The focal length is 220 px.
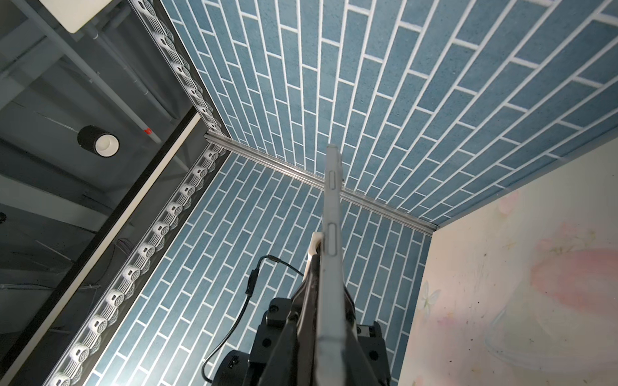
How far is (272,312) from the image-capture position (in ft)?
0.539

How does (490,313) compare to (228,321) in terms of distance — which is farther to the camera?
(228,321)

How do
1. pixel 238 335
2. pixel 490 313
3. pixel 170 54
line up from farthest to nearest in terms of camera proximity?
pixel 238 335, pixel 170 54, pixel 490 313

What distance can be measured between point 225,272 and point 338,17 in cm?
72.1

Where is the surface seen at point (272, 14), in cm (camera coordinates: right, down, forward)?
(-6.4, -29.4, 41.4)

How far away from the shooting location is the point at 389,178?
683 millimetres

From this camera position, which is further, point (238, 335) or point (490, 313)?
point (238, 335)

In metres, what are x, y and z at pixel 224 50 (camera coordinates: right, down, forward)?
(-0.192, -0.304, 0.537)

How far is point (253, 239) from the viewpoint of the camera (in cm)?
79.9

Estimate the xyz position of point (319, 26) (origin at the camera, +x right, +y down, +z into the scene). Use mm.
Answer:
(18, -265, 397)

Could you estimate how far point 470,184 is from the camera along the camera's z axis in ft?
1.819

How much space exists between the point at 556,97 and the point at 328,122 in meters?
0.407

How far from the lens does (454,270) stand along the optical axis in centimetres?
54.8

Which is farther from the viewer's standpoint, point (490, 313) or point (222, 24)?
point (222, 24)

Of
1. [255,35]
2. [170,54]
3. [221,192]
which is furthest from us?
[221,192]

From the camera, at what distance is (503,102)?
14.48 inches

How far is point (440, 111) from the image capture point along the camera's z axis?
16.93 inches

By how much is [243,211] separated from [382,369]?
2.458ft

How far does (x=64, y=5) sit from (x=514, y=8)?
200.0cm

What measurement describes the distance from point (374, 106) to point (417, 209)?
0.425 meters

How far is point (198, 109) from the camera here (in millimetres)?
837

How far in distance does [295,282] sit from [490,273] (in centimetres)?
52.5

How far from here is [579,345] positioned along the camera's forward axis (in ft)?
0.811
